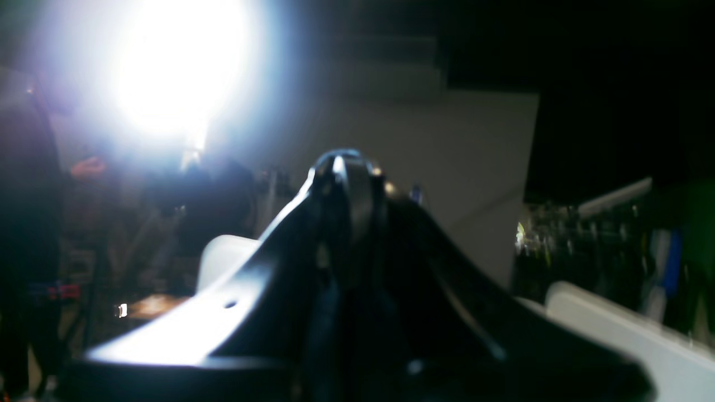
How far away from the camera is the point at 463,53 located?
1.84 meters

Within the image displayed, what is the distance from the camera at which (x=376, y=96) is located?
1996mm

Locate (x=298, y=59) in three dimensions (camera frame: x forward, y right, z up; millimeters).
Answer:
(1961, -387, 911)

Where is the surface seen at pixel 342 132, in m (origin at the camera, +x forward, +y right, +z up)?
(2.012, -0.107, 0.456)

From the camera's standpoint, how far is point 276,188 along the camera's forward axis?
167.8 cm

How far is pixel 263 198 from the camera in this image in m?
1.67

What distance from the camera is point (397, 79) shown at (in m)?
1.96

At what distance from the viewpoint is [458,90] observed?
198.8cm

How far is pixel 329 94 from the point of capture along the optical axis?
6.564 feet

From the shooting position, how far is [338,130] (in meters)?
2.01

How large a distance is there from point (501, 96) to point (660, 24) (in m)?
0.85

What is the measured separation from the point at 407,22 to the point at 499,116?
32.46 inches

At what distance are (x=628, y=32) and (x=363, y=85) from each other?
1511mm

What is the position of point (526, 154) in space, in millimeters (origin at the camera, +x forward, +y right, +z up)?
(1973, 1085, 300)

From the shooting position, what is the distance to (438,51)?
1899mm

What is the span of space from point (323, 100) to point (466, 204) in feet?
3.77

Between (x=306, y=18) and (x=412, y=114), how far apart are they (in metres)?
0.86

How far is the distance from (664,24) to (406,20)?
139.9 centimetres
